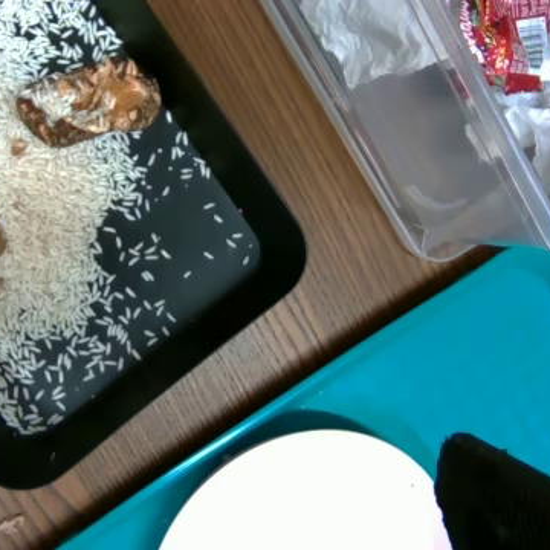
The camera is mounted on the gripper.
Getting the TCP in line with the black tray at x=23, y=460 takes 8.8 centimeters left and 11.5 centimeters down.
Relative to the jaws, the side-to-side position of the teal tray at x=495, y=365 is 18.9 centimeters right.
Along the gripper's pointing direction, the black tray at x=23, y=460 lies ahead of the fingertips by 10.6 centimeters.
